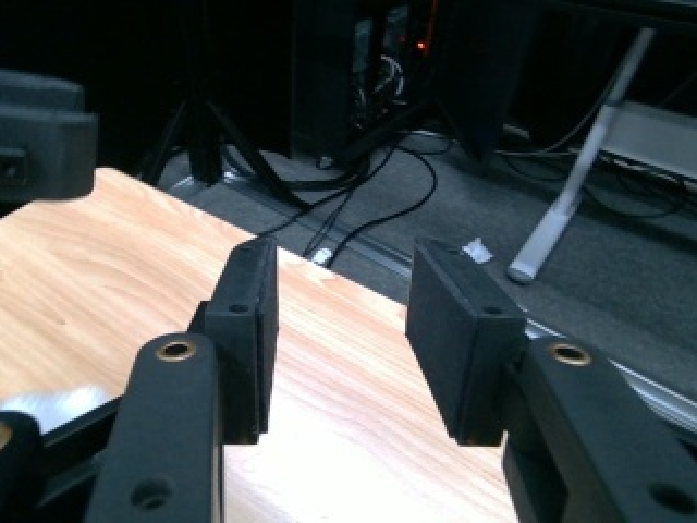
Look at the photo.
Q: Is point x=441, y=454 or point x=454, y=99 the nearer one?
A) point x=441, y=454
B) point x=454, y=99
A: A
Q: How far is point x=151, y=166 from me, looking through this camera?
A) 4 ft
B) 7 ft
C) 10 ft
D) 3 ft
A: A
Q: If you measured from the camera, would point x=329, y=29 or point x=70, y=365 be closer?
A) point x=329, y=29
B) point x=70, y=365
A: B
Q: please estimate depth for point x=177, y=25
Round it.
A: 4 ft
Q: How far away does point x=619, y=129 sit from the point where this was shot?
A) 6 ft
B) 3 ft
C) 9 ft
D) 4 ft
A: D
